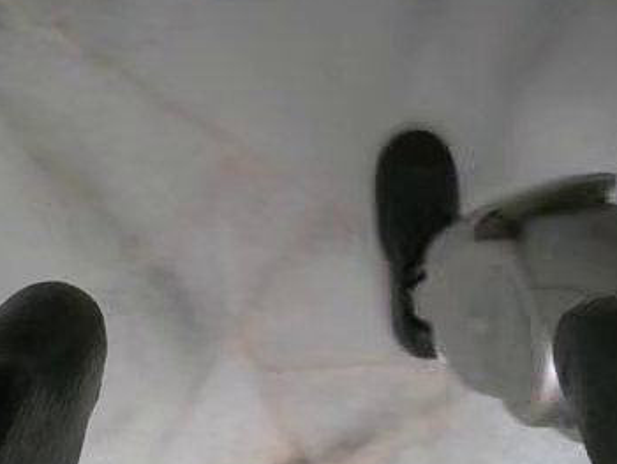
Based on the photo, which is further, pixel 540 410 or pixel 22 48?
pixel 22 48

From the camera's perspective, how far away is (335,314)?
2.008ft

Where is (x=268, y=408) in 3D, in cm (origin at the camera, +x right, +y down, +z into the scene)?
(-3.5, 15.5, 62.0)

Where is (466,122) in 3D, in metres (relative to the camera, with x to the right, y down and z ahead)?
(0.128, -0.088, 0.597)

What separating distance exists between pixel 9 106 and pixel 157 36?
0.136 meters

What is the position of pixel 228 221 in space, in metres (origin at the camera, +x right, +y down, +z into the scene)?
(-0.068, -0.008, 0.603)

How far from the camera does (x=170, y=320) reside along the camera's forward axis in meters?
0.613

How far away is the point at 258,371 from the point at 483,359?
35.6 centimetres

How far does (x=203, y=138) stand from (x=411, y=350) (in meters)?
0.250

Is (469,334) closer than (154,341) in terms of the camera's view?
Yes

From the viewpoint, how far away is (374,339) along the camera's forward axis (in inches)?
24.17

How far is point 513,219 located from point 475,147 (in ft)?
1.103

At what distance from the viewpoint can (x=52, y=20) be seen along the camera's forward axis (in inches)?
22.88

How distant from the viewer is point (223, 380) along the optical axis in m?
0.618

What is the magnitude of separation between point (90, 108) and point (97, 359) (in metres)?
0.525

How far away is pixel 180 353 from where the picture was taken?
616 millimetres

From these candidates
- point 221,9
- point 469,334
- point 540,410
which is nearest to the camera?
point 540,410

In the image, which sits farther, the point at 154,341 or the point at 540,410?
the point at 154,341

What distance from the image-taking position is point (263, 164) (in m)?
0.597

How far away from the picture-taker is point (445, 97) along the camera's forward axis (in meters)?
0.593

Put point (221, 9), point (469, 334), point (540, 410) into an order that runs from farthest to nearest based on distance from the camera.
1. point (221, 9)
2. point (469, 334)
3. point (540, 410)

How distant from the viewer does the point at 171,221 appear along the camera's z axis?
60.3cm

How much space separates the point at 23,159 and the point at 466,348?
43.1 cm
